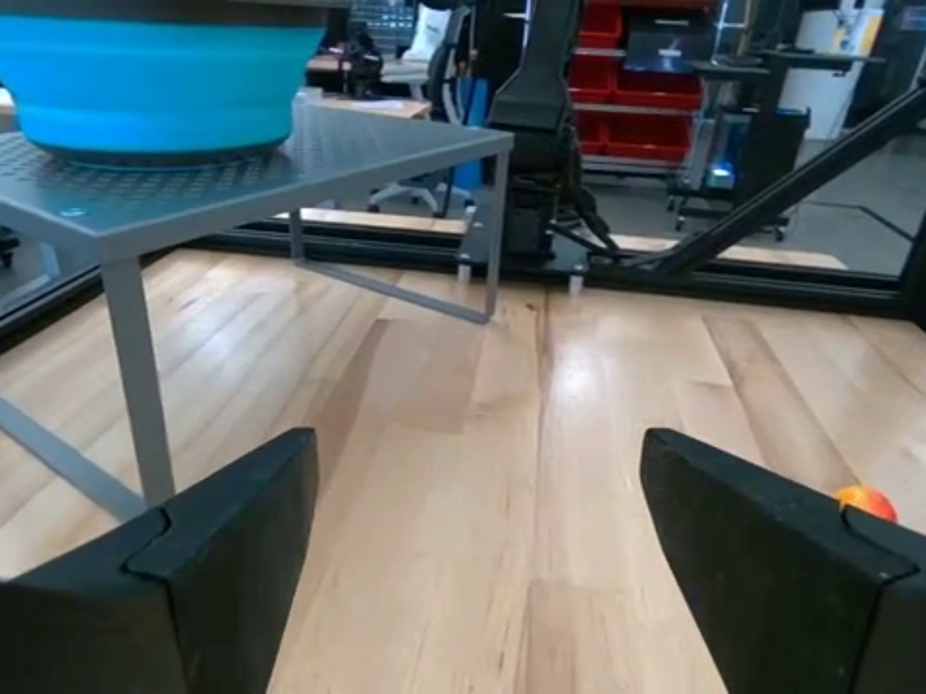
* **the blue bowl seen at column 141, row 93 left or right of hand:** left
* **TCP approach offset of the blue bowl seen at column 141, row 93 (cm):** 20.1
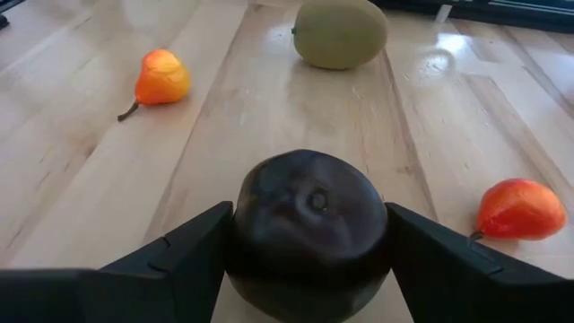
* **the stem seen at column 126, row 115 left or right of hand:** left
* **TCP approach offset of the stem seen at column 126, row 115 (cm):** 7.9
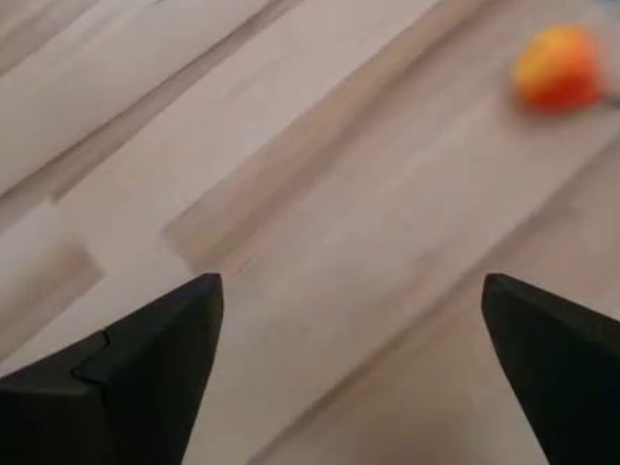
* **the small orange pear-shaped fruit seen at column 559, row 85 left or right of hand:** right
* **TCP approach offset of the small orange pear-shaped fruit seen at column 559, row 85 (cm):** 7.4
